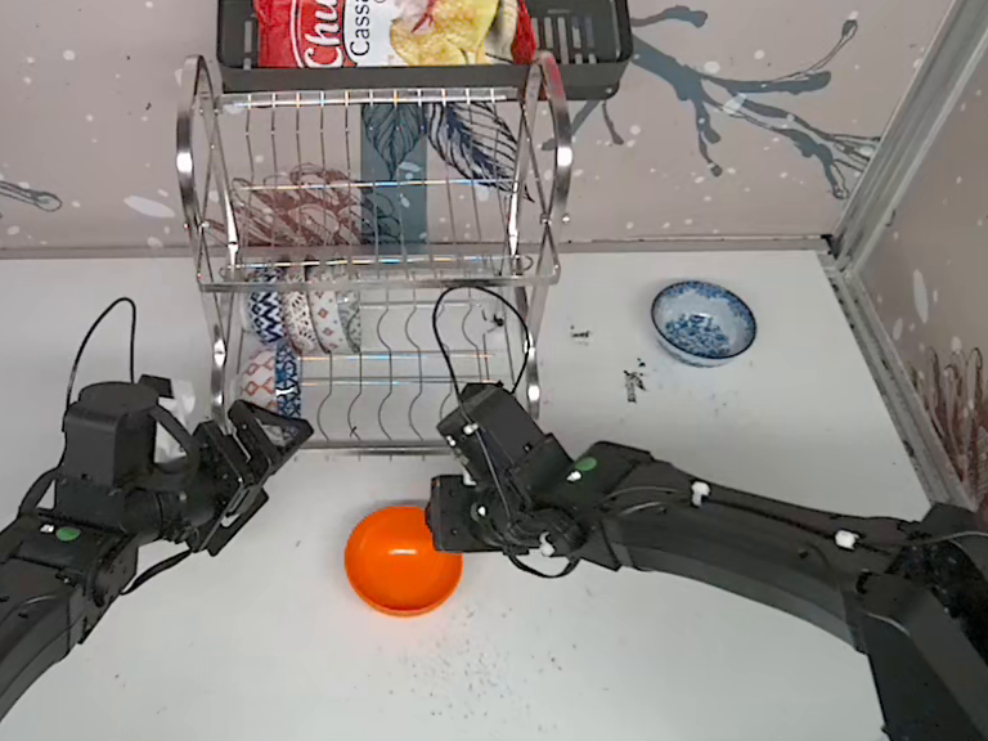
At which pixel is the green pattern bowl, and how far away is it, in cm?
(353, 314), 111.3 cm
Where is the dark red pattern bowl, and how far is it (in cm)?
(299, 308), 100.5 cm
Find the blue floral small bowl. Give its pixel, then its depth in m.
(697, 320), 1.146 m
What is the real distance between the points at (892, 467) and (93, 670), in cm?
87.0
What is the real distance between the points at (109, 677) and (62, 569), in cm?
34.1
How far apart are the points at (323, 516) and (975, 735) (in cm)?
62.1
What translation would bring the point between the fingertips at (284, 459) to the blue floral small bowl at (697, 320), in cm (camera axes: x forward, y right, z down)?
31.0, 48.2, -12.7
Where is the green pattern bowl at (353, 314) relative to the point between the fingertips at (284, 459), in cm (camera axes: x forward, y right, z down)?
27.7, 6.0, -13.4
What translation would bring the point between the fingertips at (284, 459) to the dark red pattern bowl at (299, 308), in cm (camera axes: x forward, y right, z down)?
16.9, 0.3, -13.9
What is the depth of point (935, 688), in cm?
45.7
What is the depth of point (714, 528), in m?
0.566
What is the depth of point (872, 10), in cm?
103.8
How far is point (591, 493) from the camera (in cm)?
63.6
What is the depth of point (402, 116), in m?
1.156
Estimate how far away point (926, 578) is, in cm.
51.5
